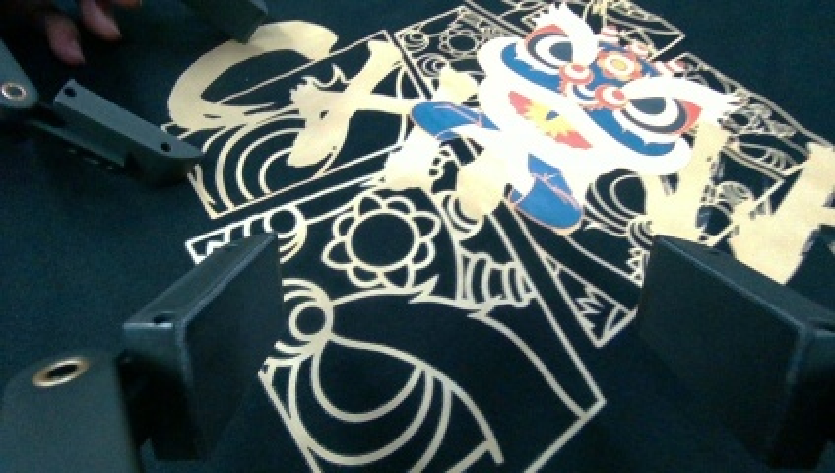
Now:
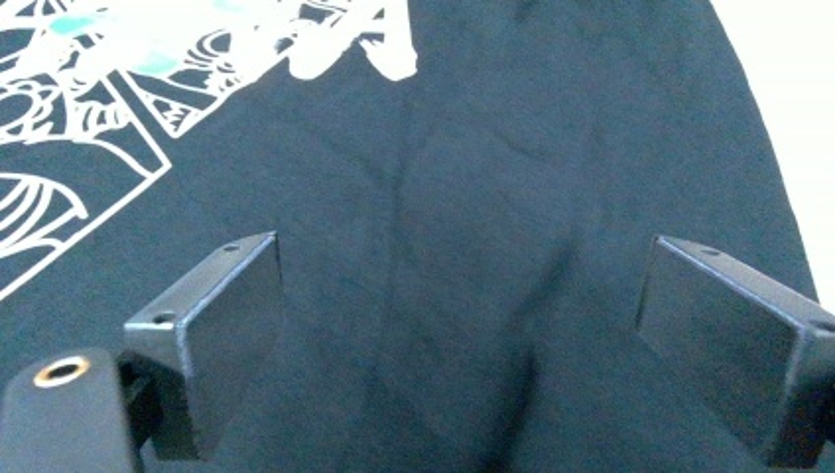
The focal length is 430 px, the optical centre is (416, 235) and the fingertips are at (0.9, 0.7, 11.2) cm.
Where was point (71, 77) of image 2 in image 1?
[453, 205]
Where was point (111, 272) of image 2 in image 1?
out of view
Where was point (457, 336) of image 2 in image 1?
out of view
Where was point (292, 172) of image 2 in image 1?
out of view
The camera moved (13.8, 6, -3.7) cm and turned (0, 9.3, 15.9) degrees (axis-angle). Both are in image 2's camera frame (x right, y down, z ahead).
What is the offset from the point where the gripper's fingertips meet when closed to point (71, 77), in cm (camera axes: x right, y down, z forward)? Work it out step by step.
Match in image 1: (453, 205)
Lens distortion: small
Corrected for the turn = (453, 205) rotated by (0, -9.3, -15.9) degrees = (374, 206)
Shift in x = 374 − 71 = 303 px
Pixels from centre = 374 − 416 = -42 px
Depth = (focal length × move right − pixels from centre × move ahead) / shift = (430 × 13.8 − (-42) × (-3.7)) / 303 = (5934 − 155.4) / 303 = 5778.6 / 303 = 19.1 cm
Right of the camera ≈ -15.5 cm
Down from the camera ≈ -7.1 cm
Offset = (right, down, depth) − fingertips = (-15.5, -7.1, 19.1) − (0.9, 0.7, 11.2) = (-16.4, -7.8, 7.9) cm
Between the fingers? no
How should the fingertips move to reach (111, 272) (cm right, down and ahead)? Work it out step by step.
Match in image 1: out of view, so can't triangulate
Depth ≈ 14.1 cm
Right of the camera = (x − centre x) × depth / focal length = (111 − 416) × 14.1 / 430 = -10.0 cm
Down from the camera = (y − centre y) × depth / focal length = (272 − 235) × 14.1 / 430 = 1.2 cm
Offset = (right, down, depth) − fingertips = (-10.0, 1.2, 14.1) − (0.9, 0.7, 11.2) = (-10.9, 0.5, 2.9) cm
Between the fingers? no
